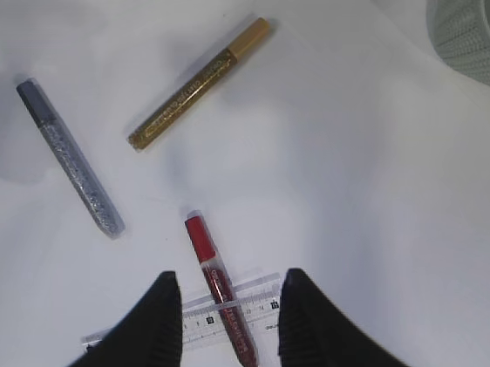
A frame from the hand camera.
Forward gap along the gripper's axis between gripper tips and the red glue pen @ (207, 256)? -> 17 centimeters
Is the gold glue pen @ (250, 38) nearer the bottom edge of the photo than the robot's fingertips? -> No
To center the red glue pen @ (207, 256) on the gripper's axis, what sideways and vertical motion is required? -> 1 centimeter to the left; 10 centimeters down
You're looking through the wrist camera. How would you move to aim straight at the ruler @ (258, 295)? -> 2 centimeters to the right; 13 centimeters down
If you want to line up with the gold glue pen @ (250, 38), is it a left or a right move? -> Right
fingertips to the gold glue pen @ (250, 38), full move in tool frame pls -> 2 centimeters to the right; 5 centimeters up; 22 centimeters forward
